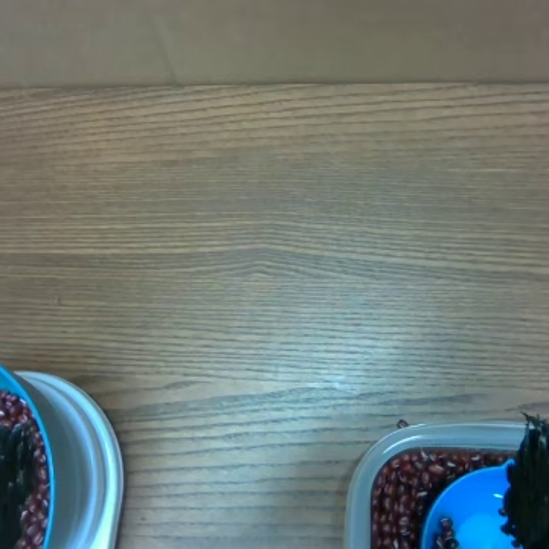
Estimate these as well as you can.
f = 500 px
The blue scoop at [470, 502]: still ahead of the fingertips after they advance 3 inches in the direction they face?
Yep.
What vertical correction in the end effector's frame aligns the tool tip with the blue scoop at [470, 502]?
Down 5.8 inches.
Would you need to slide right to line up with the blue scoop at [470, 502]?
Yep.
